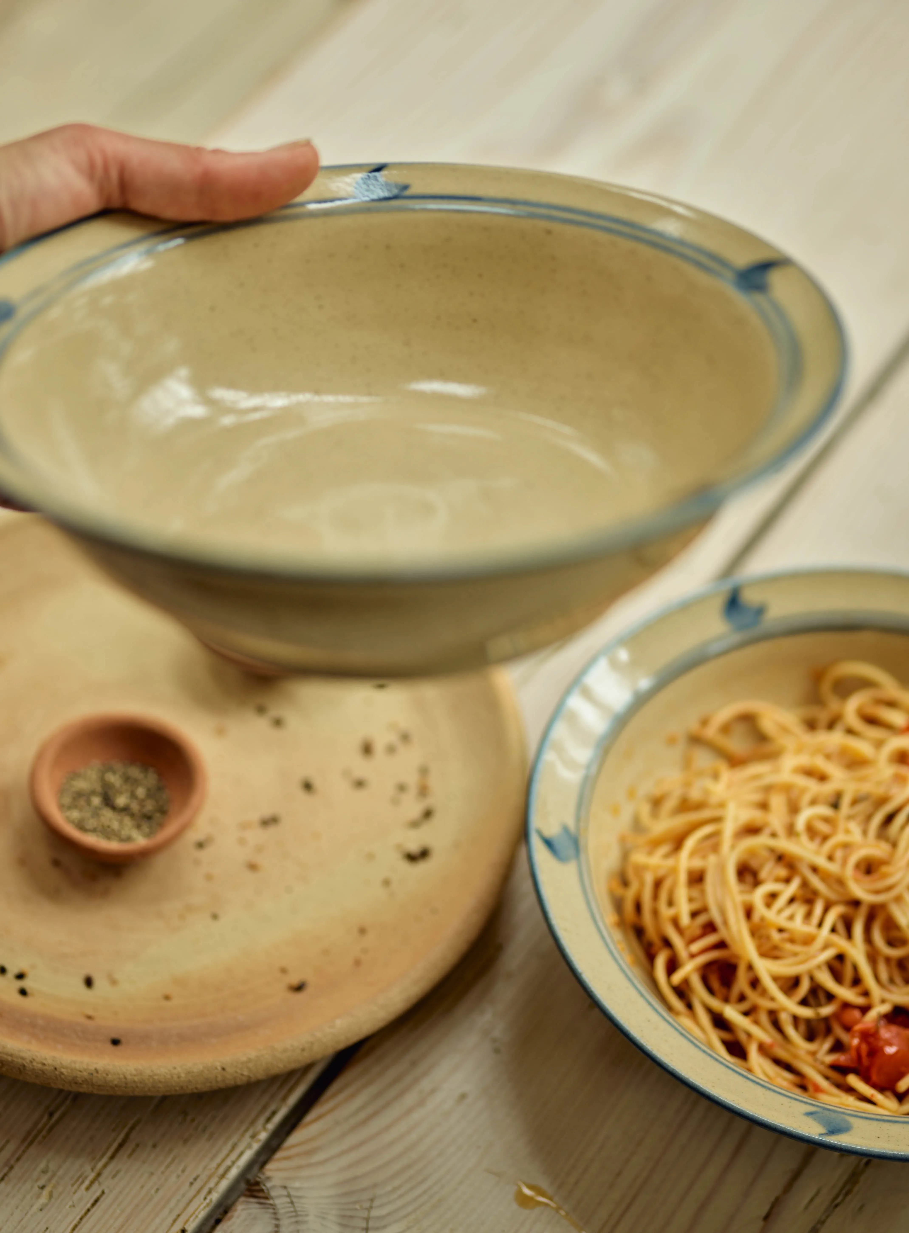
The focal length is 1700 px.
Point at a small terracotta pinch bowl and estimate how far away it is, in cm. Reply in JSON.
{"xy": [119, 748], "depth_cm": 63.7}
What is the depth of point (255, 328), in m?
0.509
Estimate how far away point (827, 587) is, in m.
0.644
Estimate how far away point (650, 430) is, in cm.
48.6
